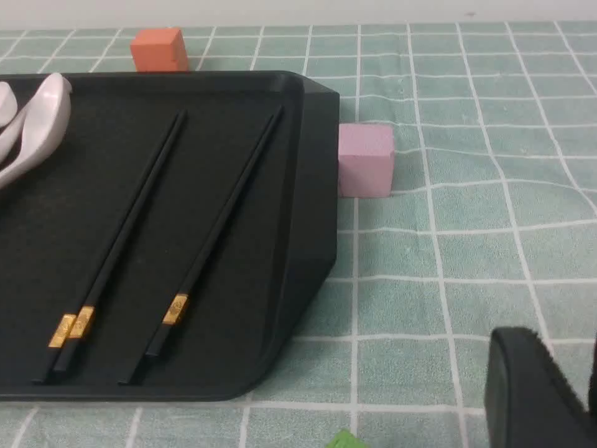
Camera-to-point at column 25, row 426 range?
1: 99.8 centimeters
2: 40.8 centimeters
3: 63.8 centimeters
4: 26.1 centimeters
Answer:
4
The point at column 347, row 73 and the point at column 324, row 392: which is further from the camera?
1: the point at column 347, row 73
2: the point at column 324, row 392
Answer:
1
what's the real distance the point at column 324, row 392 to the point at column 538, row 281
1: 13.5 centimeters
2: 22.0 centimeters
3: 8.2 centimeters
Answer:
1
